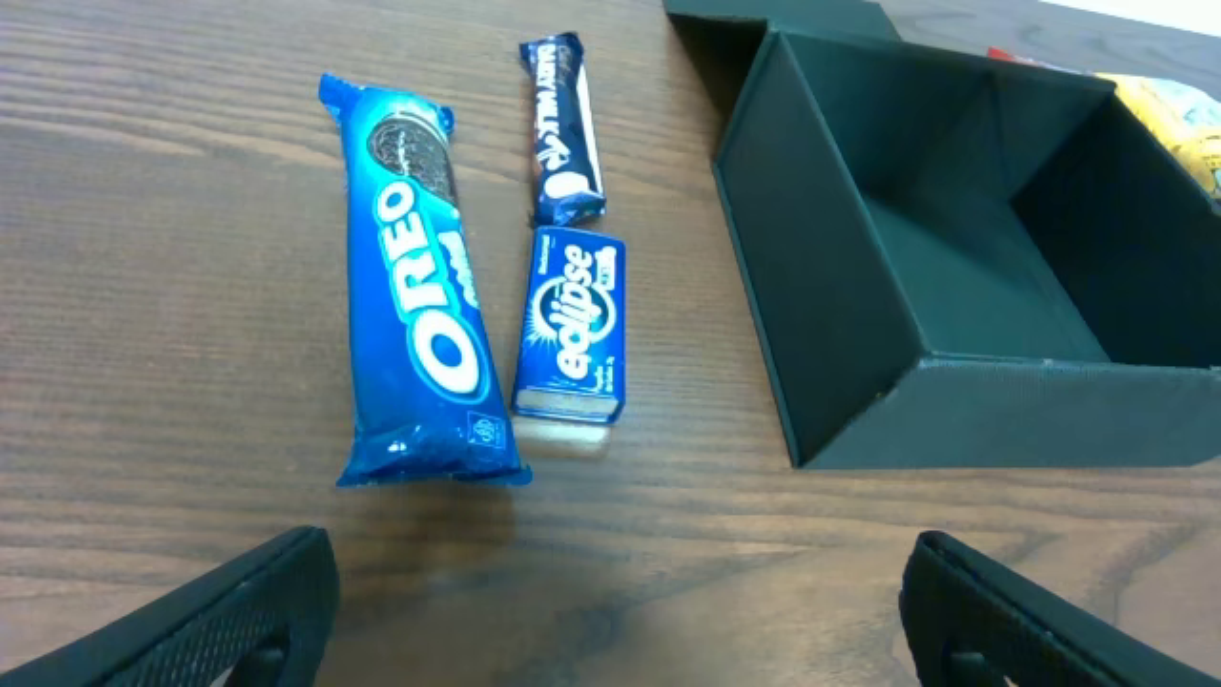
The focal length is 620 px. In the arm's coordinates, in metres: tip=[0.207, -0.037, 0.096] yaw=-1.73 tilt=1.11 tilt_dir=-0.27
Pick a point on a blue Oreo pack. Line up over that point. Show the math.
Blue Oreo pack: pixel (434, 430)
Where the gripper would land: (529, 677)
Gap right in the picture: about -0.038 m
Gap up in the picture: about 0.058 m
Picture right, in the arm's axes = (cos(yaw), sin(yaw)) = (cos(-1.73), sin(-1.73)) = (-0.159, -0.987)
Picture up, in the arm's axes = (-sin(yaw), cos(yaw)) = (0.987, -0.159)
Move = gap right * picture right + gap up * picture up = -0.038 * (-0.159, -0.987) + 0.058 * (0.987, -0.159) = (0.063, 0.028) m
Target = tip + move = (0.207, -0.037) + (0.063, 0.028) = (0.270, -0.009) m
Distance to move = sqrt(0.063^2 + 0.028^2) = 0.069 m
Lined up already (within 0.02 m)? 0.069 >= 0.02, so no
